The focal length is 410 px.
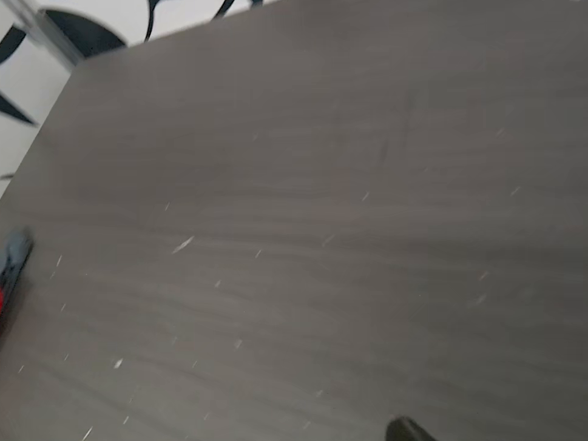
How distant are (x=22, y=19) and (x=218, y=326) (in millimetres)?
690

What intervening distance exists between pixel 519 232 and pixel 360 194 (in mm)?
100

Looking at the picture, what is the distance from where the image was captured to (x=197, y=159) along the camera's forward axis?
43.1 centimetres

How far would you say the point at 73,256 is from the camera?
0.44 m

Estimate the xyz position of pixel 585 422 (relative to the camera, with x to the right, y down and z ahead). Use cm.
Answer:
(12.9, 8.7, 23.3)

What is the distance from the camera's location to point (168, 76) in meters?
0.54

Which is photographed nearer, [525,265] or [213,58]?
[525,265]

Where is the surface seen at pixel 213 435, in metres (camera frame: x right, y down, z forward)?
(-0.059, 0.141, 0.285)

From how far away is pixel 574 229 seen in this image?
275 millimetres

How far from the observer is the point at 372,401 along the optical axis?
0.26 metres

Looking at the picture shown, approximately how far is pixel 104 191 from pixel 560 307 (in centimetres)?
43.8

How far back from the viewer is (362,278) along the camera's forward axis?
303mm

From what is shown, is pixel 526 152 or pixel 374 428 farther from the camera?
pixel 526 152

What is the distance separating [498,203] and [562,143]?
0.05 meters

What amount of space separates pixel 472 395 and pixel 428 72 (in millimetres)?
234

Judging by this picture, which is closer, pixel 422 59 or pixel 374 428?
pixel 374 428

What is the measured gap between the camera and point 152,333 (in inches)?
13.55

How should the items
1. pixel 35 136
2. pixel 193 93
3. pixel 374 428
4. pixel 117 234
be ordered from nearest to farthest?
pixel 374 428 → pixel 117 234 → pixel 193 93 → pixel 35 136

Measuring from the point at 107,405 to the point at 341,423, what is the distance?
7.71 inches

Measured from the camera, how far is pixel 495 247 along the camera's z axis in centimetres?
28.4

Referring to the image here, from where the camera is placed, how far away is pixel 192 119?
0.47m

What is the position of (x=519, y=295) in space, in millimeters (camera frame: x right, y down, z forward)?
(119, 38, 267)

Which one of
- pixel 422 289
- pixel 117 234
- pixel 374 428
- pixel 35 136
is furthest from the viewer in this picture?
pixel 35 136
